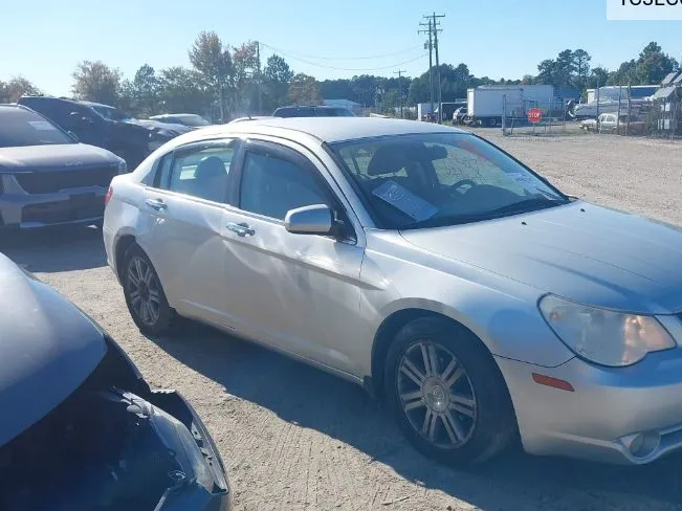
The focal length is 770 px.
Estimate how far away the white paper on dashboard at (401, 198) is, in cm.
436.3
